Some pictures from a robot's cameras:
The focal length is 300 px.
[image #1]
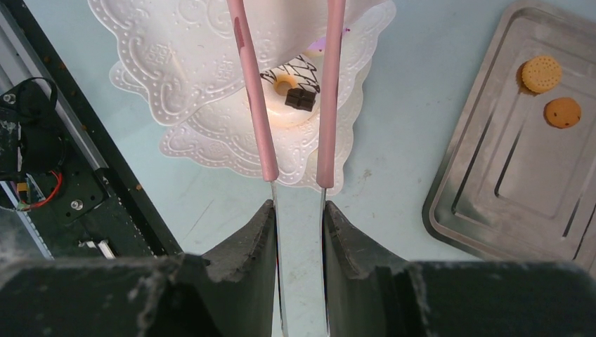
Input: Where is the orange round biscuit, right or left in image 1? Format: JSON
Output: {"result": "right"}
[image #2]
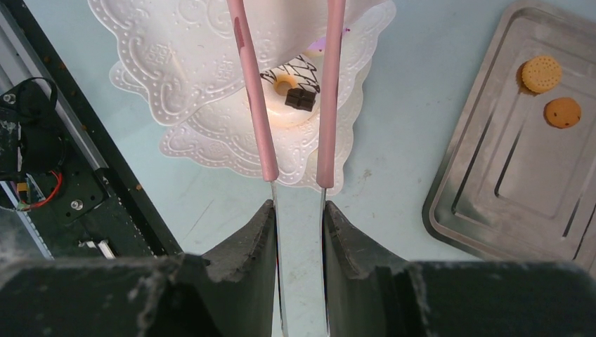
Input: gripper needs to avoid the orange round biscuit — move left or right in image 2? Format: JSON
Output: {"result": "left"}
